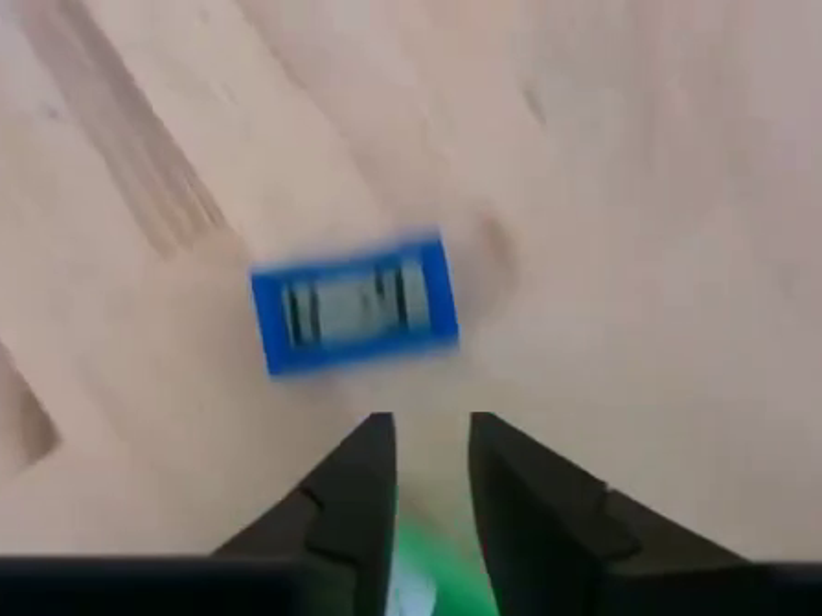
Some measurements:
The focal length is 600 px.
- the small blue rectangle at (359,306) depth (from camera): 19 cm
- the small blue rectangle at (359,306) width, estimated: 3 cm
